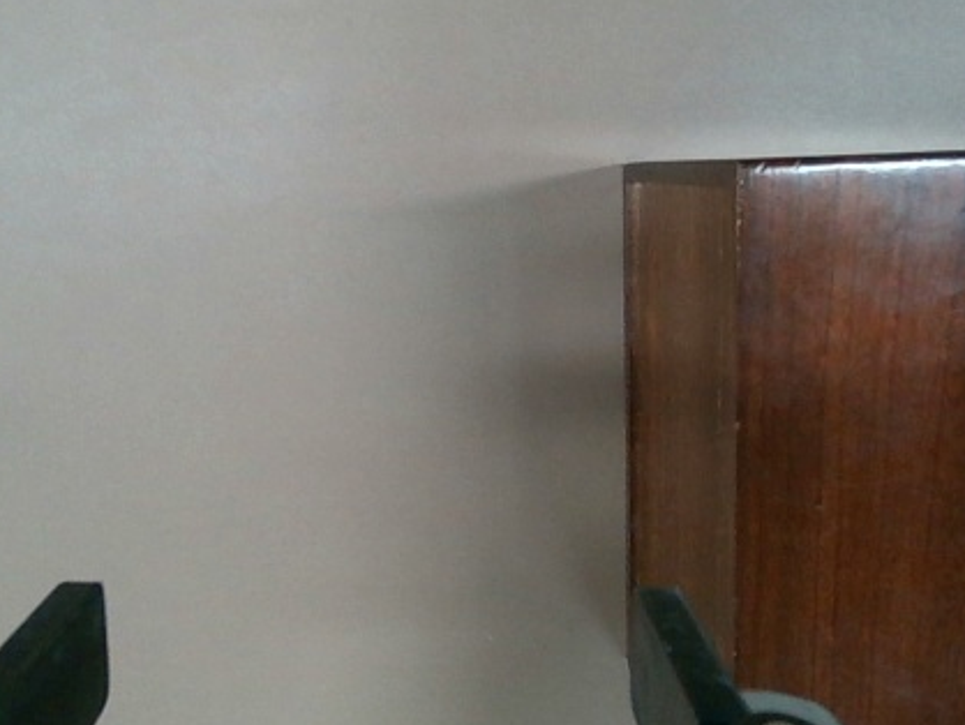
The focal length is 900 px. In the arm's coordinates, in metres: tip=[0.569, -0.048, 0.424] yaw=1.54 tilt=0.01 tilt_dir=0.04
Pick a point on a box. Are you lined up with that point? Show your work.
Box: at (906, 425)
Spot straight below the gripper: (410, 325)
Offset right in the picture ≈ 0.219 m
Offset up in the picture ≈ -0.020 m
Picture right, in the arm's axes = (cos(yaw), sin(yaw)) = (cos(1.54), sin(1.54)) = (0.031, 1.000)
Picture up, in the arm's axes = (-sin(yaw), cos(yaw)) = (-1.000, 0.031)
Move = offset right × picture right + offset up × picture up = 0.219 × (0.031, 1.000) + (-0.020) × (-1.000, 0.031) = (0.027, 0.218) m
Target = tip + move = (0.569, -0.048) + (0.027, 0.218) = (0.596, 0.170) m
Distance to move = √(0.027² + 0.218²) = 0.220 m
Lined up (within 0.02 m)? 0.220 ≥ 0.02, so no
